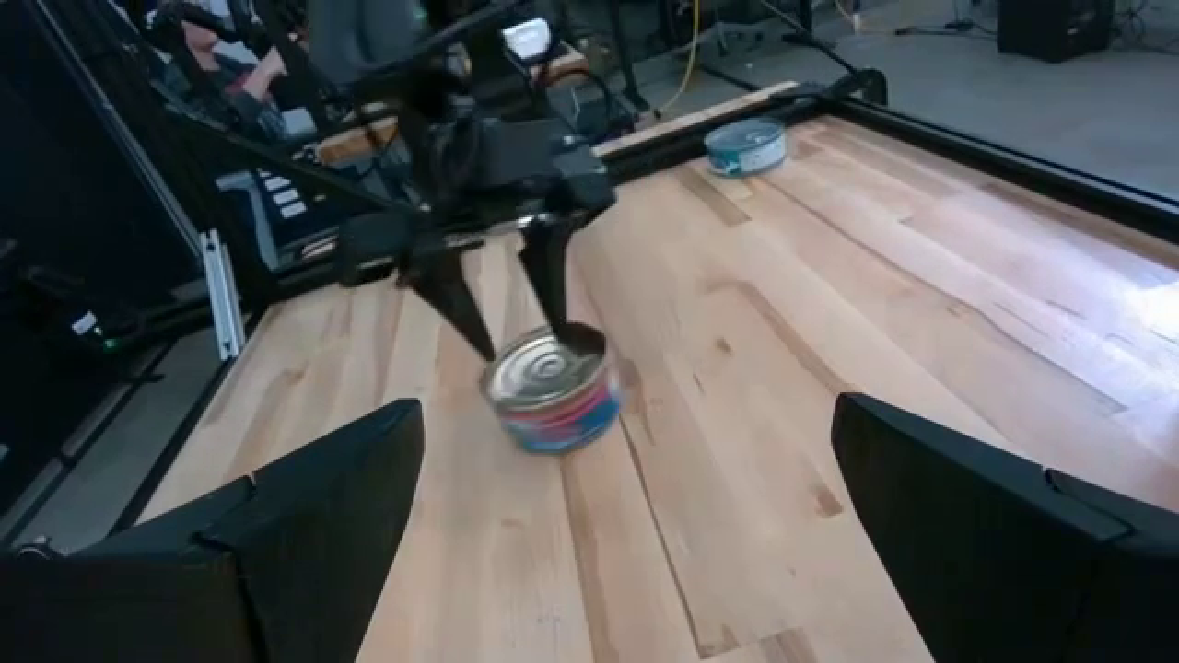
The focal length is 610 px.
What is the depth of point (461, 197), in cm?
35.9
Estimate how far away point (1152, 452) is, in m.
0.265
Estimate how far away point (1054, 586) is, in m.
0.064
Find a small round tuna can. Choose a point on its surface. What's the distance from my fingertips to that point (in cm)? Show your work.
Where the fingertips would meet: at (645, 431), depth ≈ 10.9 cm
Small round tuna can: at (549, 380), depth ≈ 36.4 cm
Ahead = object depth - fingertip depth = 36.4 - 10.9 = 25.5 cm
Right of the fingertips ≈ -3.3 cm
Down from the fingertips ≈ 1.2 cm
Straight-line distance = sqrt(ahead^2 + right^2 + down^2) = sqrt(25.5^2 + (-3.3)^2 + 1.2^2) = 25.7 cm
